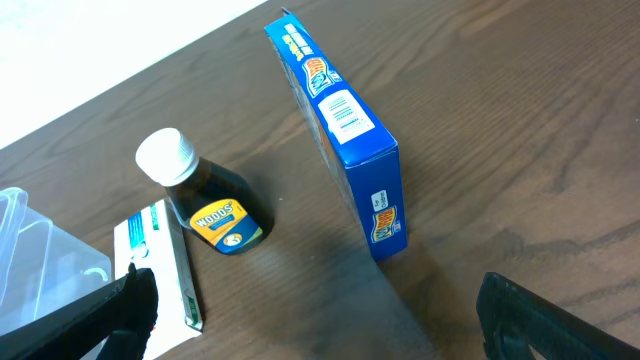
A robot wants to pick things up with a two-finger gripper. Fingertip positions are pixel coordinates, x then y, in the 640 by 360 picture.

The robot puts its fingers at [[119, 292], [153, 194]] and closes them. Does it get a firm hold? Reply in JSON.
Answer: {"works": false, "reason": "finger_hits_object"}

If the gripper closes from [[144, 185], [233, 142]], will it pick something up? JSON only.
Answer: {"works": true}

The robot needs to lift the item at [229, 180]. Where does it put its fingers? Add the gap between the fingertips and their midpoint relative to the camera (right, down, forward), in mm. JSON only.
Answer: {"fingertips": [[156, 211], [224, 152]], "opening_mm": 55, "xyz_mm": [-80, 2, 205]}

